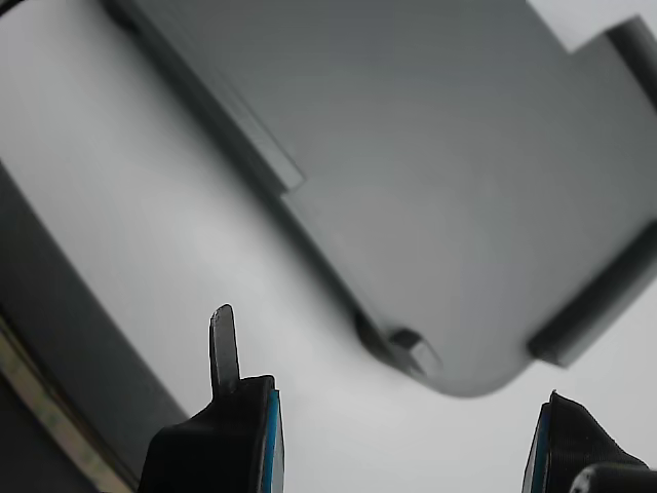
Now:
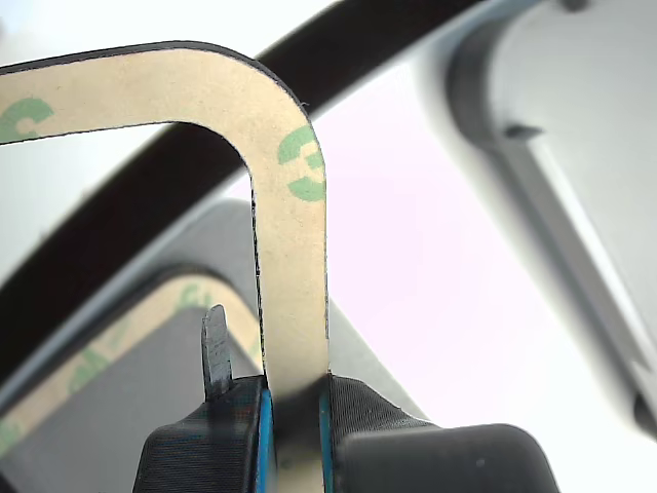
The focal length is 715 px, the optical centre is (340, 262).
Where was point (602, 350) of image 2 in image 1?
[287, 240]
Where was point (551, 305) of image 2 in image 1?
[214, 180]
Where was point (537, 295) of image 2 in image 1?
[195, 167]
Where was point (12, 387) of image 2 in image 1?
out of view
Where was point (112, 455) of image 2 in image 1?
out of view
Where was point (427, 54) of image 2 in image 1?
out of view
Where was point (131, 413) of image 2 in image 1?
out of view
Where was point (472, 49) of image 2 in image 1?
out of view
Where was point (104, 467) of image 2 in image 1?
out of view
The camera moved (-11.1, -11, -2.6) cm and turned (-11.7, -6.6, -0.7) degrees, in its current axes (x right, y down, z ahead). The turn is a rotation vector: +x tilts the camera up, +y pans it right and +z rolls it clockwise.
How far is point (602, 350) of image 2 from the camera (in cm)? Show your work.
In image 1: (287, 240)
Lens distortion: too large to triangulate
Depth ≈ 31.1 cm
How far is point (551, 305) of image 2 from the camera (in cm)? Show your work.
In image 1: (214, 180)
Lens distortion: too large to triangulate
Depth ≈ 30.1 cm
